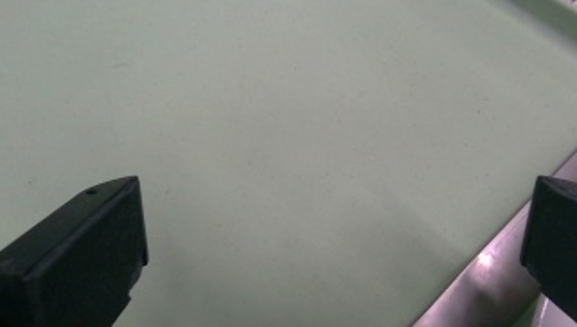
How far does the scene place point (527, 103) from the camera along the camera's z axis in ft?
0.484

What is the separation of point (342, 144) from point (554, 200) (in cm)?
8.4

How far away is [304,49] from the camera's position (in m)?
0.172

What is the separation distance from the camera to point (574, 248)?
0.077 meters

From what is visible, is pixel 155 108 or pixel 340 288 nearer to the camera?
pixel 340 288

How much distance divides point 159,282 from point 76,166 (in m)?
0.067

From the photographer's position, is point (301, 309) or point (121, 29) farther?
point (121, 29)

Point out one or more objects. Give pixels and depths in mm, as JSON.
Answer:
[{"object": "serrated knife", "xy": [491, 284], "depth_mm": 130}]

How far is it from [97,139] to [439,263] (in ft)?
0.498

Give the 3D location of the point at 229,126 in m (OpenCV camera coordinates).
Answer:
(-0.025, -0.016, 0.167)

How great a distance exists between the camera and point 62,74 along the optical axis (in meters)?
0.192

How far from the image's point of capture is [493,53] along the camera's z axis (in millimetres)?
156

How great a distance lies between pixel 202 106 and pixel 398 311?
11.4 centimetres

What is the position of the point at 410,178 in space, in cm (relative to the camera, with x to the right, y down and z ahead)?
(4.6, 0.6, 14.7)

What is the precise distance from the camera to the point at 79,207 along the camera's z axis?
0.250 feet

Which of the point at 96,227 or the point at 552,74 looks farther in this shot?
the point at 552,74

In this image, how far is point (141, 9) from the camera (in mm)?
196

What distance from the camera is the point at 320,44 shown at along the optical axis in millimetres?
172
